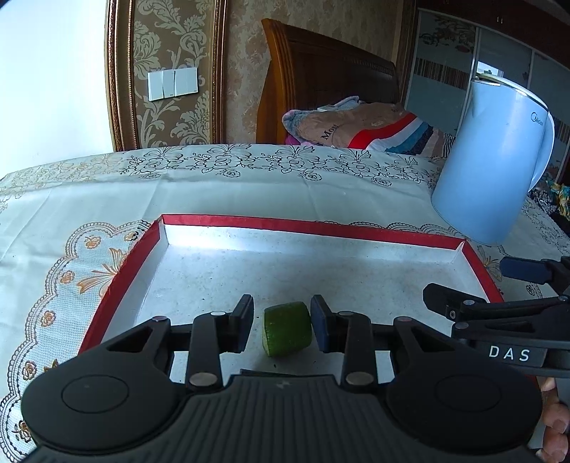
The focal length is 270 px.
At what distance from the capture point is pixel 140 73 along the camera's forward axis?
0.576 m

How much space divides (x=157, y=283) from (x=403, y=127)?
1535 mm

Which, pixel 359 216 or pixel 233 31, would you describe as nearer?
pixel 359 216

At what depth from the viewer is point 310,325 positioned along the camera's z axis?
0.164m

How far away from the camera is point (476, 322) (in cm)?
10.3

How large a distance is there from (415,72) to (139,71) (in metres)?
3.481

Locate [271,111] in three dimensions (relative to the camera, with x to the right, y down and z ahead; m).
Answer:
(-0.042, -0.528, 1.036)

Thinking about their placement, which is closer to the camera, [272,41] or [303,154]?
[303,154]

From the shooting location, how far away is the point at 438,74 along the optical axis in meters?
2.522

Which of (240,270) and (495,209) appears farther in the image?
(495,209)

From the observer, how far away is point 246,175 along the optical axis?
38.2 centimetres

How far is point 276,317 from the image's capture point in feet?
0.535

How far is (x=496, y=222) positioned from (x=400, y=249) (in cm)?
19.8

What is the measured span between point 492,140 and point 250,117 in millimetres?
1001

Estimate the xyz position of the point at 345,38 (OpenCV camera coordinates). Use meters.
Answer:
(0.412, -1.272, 1.333)

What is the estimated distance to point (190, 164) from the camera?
40.5 cm

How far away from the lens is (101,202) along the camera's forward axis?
0.986ft

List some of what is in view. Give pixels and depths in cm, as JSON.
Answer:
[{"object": "lime", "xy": [288, 328], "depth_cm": 15.9}, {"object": "red-rimmed tray", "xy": [321, 228], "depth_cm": 24.3}, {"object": "tablecloth", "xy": [214, 192], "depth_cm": 33.5}]
